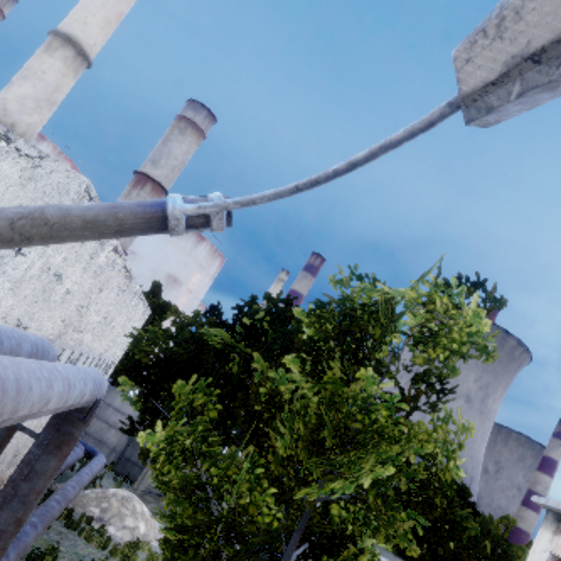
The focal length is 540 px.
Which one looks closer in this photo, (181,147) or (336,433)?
(336,433)

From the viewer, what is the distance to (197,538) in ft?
24.7

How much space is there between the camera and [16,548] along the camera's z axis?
36.6 feet

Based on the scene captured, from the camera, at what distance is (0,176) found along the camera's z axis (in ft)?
29.4

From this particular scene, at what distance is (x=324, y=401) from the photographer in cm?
773

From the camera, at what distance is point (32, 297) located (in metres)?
9.85

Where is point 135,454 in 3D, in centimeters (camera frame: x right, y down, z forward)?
(-786, 940, 2893)

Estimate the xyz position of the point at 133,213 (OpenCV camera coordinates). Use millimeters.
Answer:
(-985, -449, 3594)

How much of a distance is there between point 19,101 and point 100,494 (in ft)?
67.0

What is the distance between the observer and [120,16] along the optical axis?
103 feet

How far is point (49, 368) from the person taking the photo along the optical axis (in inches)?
207

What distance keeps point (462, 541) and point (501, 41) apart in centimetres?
3814

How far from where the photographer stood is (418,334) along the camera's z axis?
32.2 ft

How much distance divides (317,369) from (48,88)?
2625cm

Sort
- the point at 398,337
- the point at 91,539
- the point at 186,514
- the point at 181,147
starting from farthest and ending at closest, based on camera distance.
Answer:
the point at 181,147 → the point at 91,539 → the point at 398,337 → the point at 186,514

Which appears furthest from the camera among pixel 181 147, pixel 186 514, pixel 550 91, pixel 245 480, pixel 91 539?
pixel 181 147

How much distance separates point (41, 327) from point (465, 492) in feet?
94.8

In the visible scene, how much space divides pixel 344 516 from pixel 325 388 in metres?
2.34

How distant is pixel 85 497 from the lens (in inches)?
813

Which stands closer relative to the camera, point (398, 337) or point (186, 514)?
point (186, 514)

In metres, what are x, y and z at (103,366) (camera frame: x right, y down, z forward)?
(-7.83, 3.81, 23.61)

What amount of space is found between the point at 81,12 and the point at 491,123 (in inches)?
1306

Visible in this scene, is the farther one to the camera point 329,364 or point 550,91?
point 329,364
